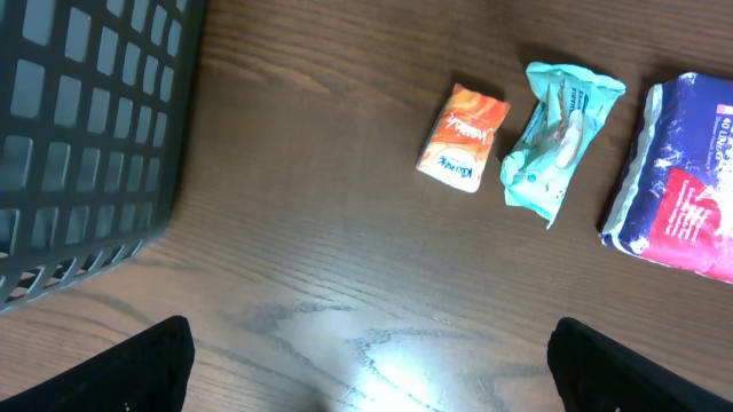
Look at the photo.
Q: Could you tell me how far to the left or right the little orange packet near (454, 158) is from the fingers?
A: 7 centimetres to the right
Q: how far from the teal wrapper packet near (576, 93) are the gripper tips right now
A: 26 centimetres
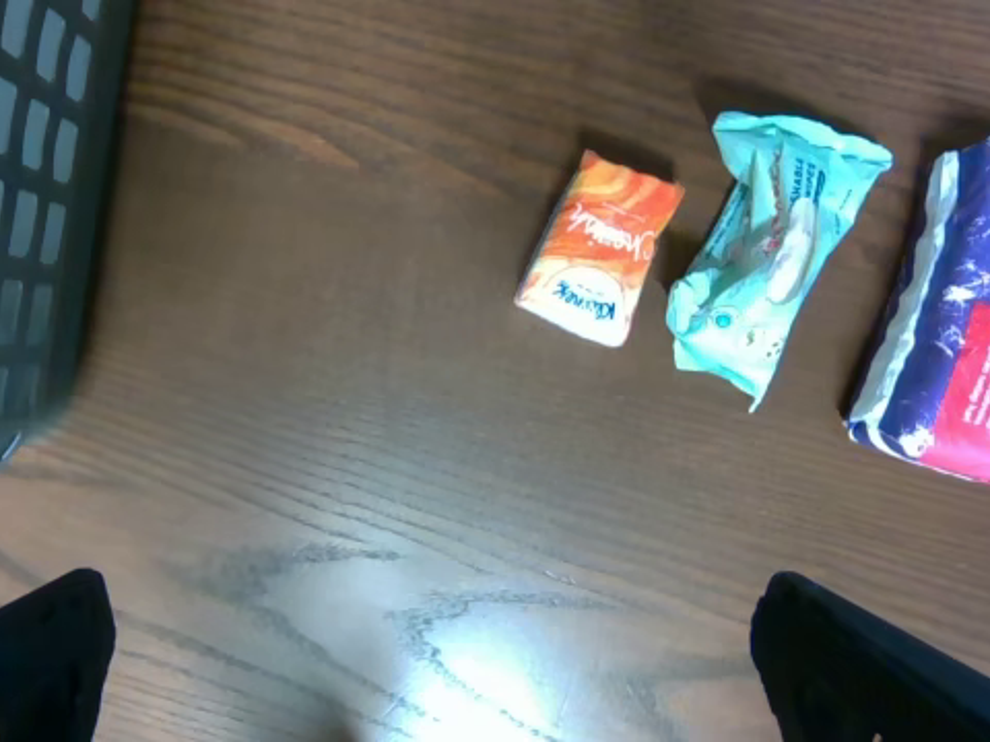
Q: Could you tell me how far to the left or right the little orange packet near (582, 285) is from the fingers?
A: 7 centimetres to the right
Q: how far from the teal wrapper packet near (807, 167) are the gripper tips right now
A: 26 centimetres
